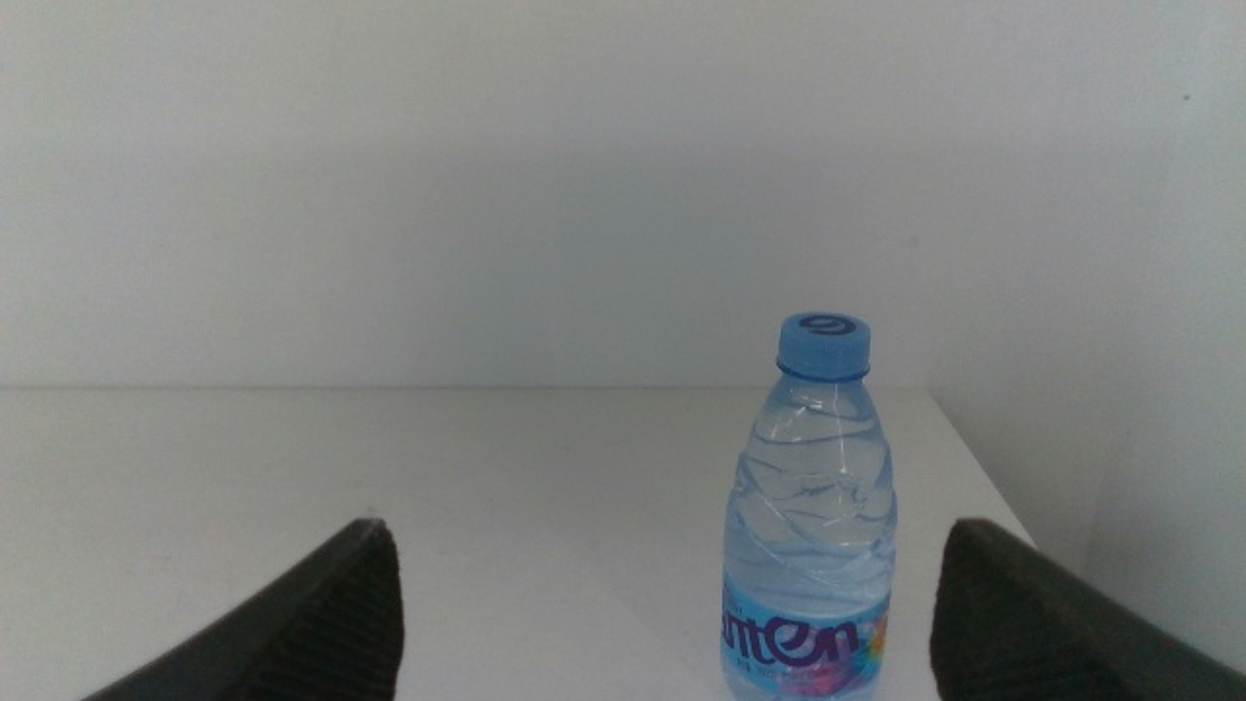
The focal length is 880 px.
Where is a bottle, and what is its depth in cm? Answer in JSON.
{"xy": [810, 505], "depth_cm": 30.5}
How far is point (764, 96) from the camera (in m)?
0.56
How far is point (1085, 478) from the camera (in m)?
0.67
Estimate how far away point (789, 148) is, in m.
0.58
